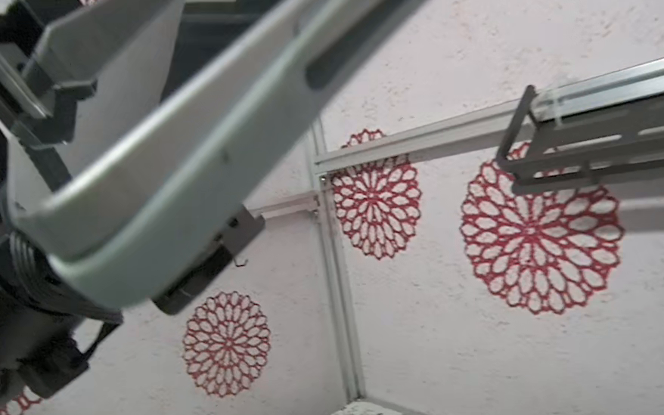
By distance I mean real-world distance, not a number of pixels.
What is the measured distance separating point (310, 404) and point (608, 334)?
1.697 ft

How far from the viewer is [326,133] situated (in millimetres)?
963

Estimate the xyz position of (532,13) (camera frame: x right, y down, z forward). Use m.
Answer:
(0.228, -0.208, 0.658)

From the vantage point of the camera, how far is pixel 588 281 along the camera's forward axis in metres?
0.65

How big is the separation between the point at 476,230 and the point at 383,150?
0.19 meters

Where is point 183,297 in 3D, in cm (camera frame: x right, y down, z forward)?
(-4.6, 2.6, 14.9)

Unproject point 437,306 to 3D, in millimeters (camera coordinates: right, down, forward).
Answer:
(163, 151, 825)

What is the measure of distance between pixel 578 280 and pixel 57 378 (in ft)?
2.04

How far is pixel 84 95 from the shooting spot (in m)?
0.13

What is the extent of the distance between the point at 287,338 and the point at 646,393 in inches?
21.19

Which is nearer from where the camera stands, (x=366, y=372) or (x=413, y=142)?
(x=413, y=142)

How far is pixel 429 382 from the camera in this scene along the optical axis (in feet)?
2.81

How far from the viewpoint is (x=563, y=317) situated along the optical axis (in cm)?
68.0

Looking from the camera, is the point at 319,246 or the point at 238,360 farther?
the point at 319,246

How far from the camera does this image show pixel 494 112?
68.0 cm

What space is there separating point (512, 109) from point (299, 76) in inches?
25.12

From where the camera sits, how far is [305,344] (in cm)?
94.2

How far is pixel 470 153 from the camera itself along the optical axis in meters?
0.75

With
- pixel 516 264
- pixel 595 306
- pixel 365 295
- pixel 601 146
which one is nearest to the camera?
pixel 601 146

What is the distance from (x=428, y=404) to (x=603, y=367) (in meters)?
0.30

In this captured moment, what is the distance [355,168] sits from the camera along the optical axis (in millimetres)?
922

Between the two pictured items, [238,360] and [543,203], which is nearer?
[543,203]

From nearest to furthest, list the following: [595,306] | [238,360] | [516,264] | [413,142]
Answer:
[595,306]
[516,264]
[413,142]
[238,360]
